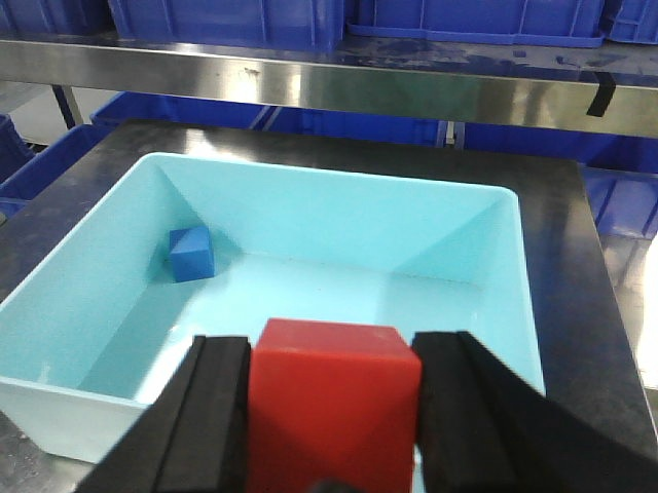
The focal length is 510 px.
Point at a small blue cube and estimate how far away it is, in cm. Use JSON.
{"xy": [192, 254], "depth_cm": 44.6}
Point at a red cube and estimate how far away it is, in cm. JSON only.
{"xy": [334, 402], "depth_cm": 9.8}
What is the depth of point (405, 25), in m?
0.726
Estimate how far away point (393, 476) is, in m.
0.103
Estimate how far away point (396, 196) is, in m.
0.422
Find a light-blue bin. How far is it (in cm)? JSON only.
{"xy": [94, 258], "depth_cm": 38.4}
